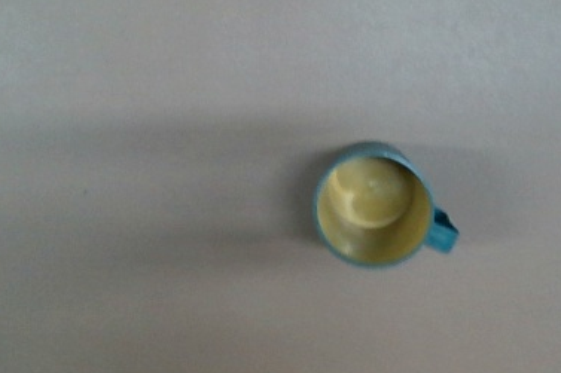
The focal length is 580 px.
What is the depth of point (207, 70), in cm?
47.7
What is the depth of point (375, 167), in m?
0.482
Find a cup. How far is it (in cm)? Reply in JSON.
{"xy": [375, 210], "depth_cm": 49.1}
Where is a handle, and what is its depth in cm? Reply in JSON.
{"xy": [441, 238], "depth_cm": 46.1}
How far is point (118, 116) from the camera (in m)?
0.487
